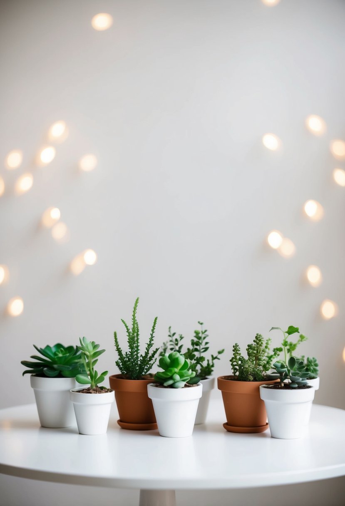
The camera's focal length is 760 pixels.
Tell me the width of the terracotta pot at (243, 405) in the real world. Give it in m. A gripper closing on the terracotta pot at (243, 405) needs an opening of about 0.09 m.
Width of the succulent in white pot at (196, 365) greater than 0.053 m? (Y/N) Y.
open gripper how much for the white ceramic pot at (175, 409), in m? The white ceramic pot at (175, 409) is approximately 0.08 m in width.
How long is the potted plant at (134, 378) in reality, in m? The estimate for the length of the potted plant at (134, 378) is 0.21 m.
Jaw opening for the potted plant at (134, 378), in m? The true width of the potted plant at (134, 378) is 0.07 m.
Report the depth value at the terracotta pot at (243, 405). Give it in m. The terracotta pot at (243, 405) lies at roughly 1.18 m from the camera.
